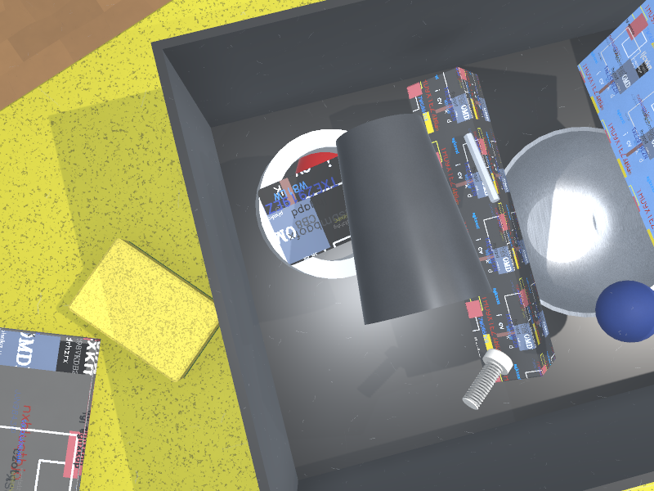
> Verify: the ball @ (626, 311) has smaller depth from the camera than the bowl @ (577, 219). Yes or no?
yes
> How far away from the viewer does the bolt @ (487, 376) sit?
about 41.6 cm
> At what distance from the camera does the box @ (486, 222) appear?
about 42.7 cm
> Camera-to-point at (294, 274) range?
about 51.6 cm
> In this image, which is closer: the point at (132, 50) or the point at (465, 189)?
the point at (465, 189)
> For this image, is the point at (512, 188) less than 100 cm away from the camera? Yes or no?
yes
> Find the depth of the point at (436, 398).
about 51.1 cm
